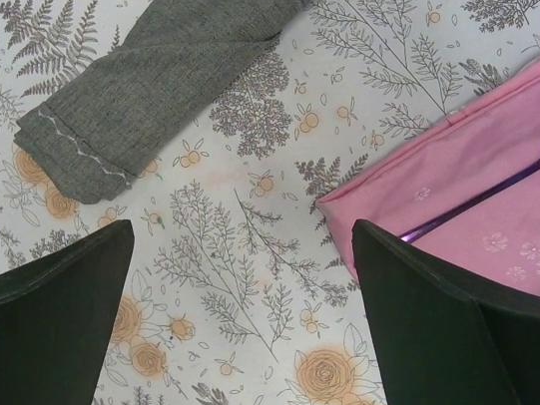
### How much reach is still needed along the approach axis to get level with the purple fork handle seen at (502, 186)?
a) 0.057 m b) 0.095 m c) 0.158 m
b) 0.095 m

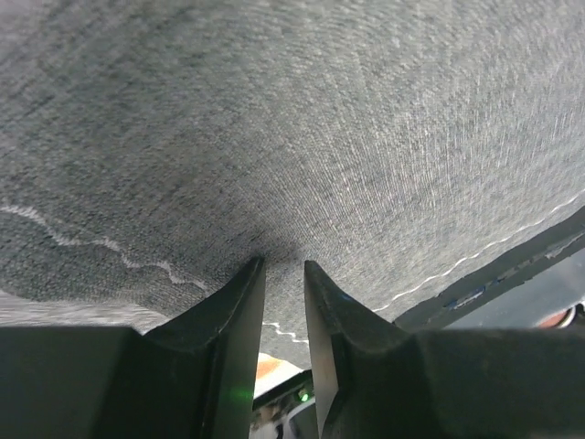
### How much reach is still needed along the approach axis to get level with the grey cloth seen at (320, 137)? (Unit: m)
0.009 m

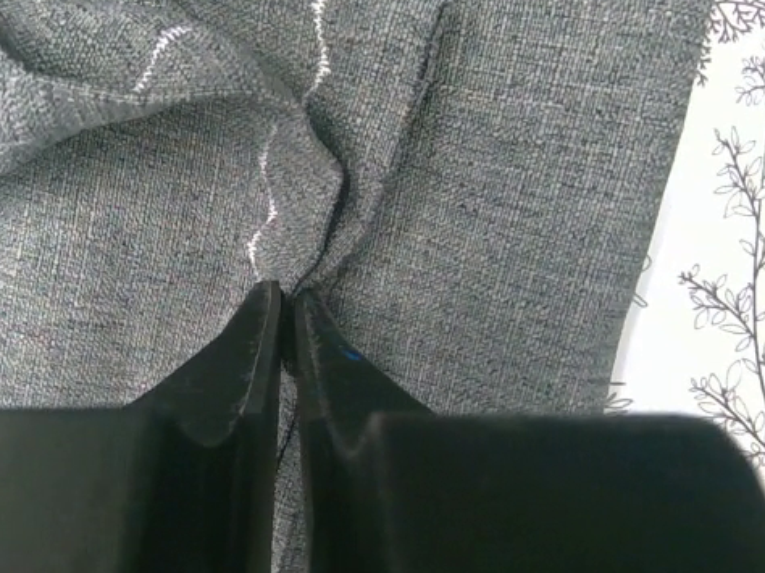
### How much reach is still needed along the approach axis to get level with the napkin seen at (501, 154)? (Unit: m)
0.018 m

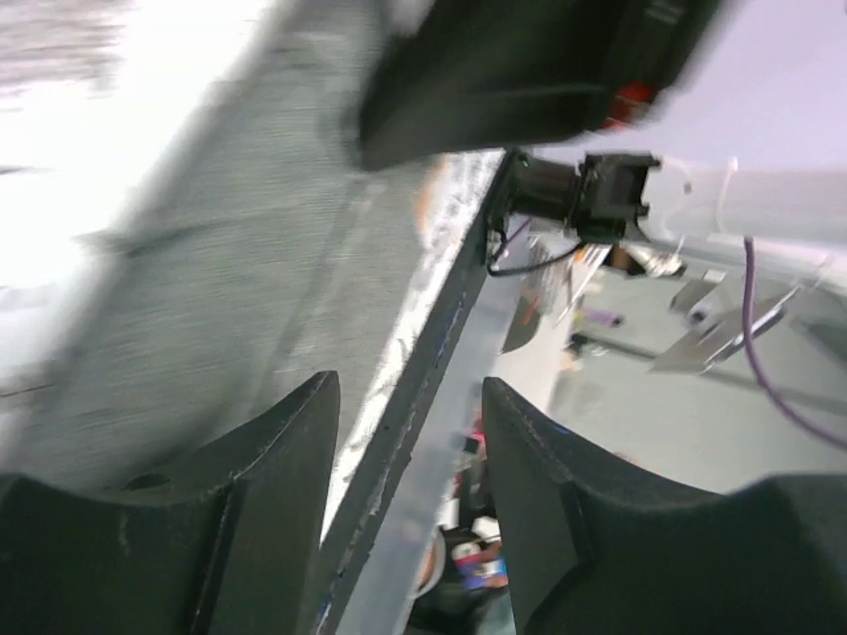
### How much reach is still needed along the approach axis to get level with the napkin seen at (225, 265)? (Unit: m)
0.010 m

